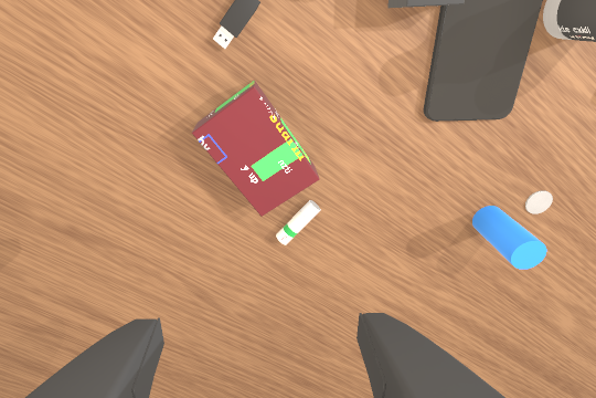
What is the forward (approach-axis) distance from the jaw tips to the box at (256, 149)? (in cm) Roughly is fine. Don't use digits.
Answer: nineteen centimetres
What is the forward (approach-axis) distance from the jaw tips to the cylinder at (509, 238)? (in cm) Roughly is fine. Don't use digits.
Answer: eighteen centimetres
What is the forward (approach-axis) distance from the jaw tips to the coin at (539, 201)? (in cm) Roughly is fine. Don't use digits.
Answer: twenty-three centimetres
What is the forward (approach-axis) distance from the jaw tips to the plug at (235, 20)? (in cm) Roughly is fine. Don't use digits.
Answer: twenty-one centimetres
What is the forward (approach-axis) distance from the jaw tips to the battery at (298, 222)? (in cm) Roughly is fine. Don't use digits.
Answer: twenty-two centimetres
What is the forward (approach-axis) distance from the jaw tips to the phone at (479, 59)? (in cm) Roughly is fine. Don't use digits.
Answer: twenty-two centimetres
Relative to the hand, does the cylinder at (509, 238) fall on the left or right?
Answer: right
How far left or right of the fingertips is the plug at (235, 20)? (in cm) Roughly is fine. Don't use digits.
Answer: left: two centimetres
